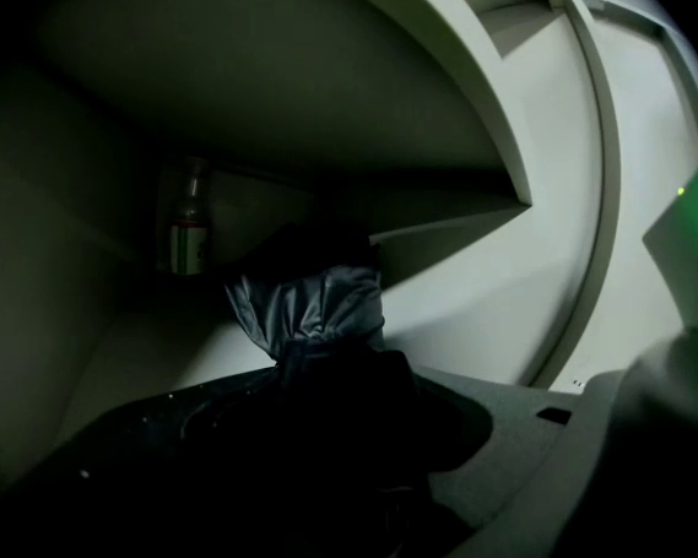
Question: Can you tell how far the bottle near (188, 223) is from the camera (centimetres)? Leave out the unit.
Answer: 22

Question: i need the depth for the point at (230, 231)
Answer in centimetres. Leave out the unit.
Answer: 30

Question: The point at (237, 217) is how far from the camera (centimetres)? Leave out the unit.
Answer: 30

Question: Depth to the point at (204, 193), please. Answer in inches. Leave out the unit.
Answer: 9

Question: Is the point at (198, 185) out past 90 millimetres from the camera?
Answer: yes

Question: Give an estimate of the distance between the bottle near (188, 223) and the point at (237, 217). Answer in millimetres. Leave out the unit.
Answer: 95

